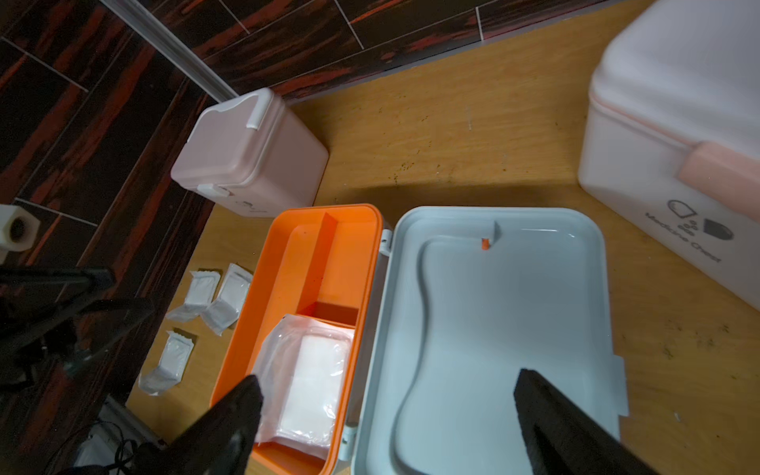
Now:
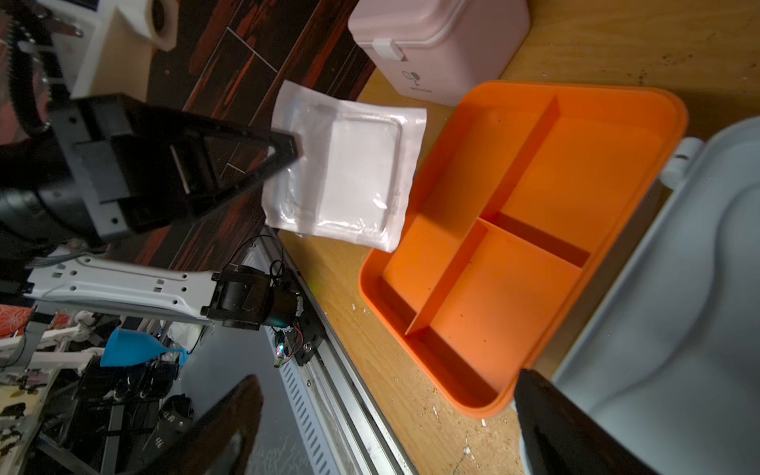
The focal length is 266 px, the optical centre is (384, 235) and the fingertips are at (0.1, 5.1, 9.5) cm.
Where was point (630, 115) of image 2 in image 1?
[366, 217]
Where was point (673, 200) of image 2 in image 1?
[390, 262]
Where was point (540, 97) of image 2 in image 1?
[318, 215]
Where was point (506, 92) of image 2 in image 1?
[299, 215]
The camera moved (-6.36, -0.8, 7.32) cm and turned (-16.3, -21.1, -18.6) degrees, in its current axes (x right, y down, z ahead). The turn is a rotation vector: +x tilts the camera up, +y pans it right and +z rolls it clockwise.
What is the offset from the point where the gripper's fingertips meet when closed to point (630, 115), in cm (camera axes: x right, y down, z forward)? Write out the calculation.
Match in image 1: (366, 217)
Lens distortion: small
Without the rotation = (366, 217) rotated by (16.3, 21.1, 18.6) degrees = (489, 147)
Parallax in x = 489 - 630 = -141 px
Pixels from centre = 489 - 384 = 105 px
Depth = (focal length · move right - pixels from centre · move ahead) / parallax = (266 · (-6.36) - 105 · 7.32) / (-141) = (-1691.76 - 768.6) / (-141) = -2460.36 / (-141) = 17.4 cm
Right of the camera ≈ 16.1 cm
Down from the camera ≈ -7.3 cm
Offset = (right, down, depth) - fingertips = (16.1, -7.3, 17.4) - (0.1, 5.1, 9.5) = (16.0, -12.4, 7.9) cm
Is that point where the fingertips would close? no
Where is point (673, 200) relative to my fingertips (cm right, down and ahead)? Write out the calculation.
Match in image 1: (390, 262)
Lens distortion: small
Without the rotation = (390, 262) rotated by (16.3, 21.1, 18.6) degrees = (496, 203)
Parallax in x = 496 - 673 = -177 px
Pixels from centre = 496 - 384 = 112 px
Depth = (focal length · move right - pixels from centre · move ahead) / parallax = (266 · (-6.36) - 112 · 7.32) / (-177) = (-1691.76 - 819.84) / (-177) = -2511.6 / (-177) = 14.2 cm
Right of the camera ≈ 15.5 cm
Down from the camera ≈ -1.7 cm
Offset = (right, down, depth) - fingertips = (15.5, -1.7, 14.2) - (0.1, 5.1, 9.5) = (15.4, -6.8, 4.7) cm
Is that point where the fingertips would close? no
